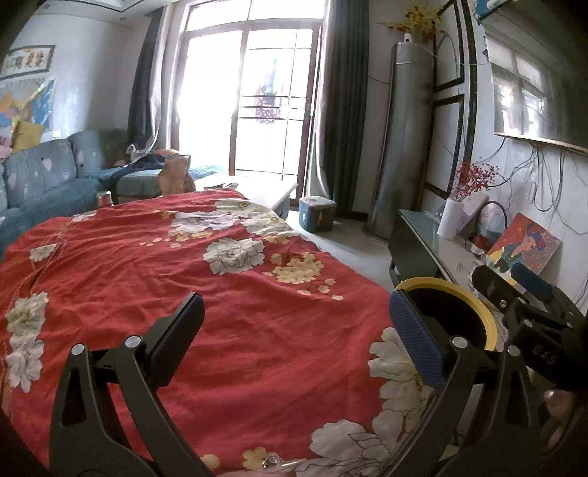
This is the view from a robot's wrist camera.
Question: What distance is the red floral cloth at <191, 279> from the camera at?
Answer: around 0.32 m

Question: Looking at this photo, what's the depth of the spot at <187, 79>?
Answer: around 2.06 m

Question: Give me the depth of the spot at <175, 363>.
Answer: around 0.07 m

